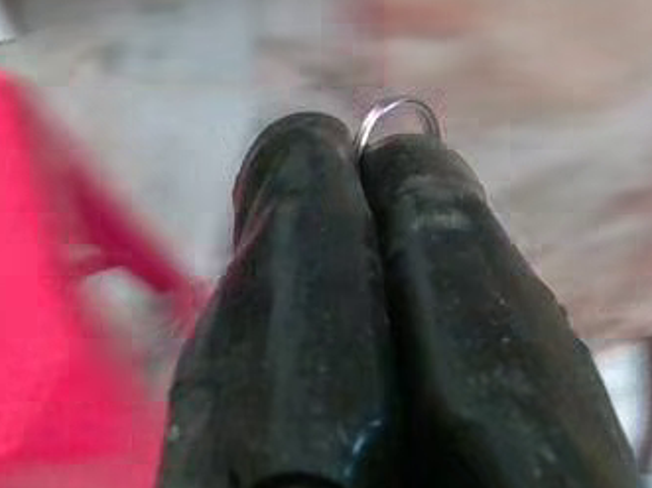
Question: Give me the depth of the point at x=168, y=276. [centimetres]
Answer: Its depth is about 76.3 centimetres.

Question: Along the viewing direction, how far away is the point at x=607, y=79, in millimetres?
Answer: Maybe 309 millimetres.

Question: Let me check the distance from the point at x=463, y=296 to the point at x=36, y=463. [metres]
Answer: It's about 0.335 metres.

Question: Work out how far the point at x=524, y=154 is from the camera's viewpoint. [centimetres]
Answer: Approximately 33.0 centimetres.

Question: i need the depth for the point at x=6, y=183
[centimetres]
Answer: Maybe 42.4 centimetres.

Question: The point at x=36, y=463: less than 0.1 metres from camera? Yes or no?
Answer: No.

